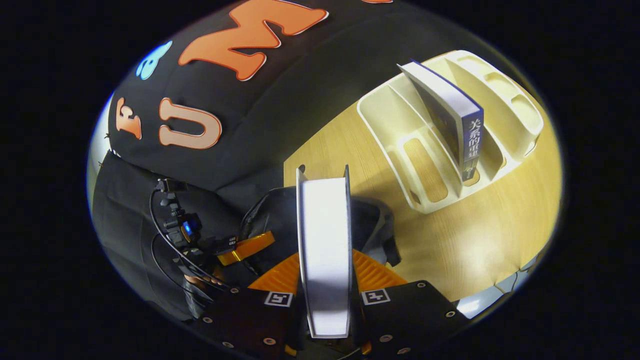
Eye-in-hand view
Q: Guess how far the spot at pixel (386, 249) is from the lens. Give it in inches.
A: Approx. 12.6 inches
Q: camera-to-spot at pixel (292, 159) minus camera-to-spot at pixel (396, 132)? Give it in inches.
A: Approx. 16.3 inches
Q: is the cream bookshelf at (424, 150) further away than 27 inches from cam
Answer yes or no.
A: No
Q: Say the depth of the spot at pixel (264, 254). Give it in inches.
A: Approx. 11.8 inches
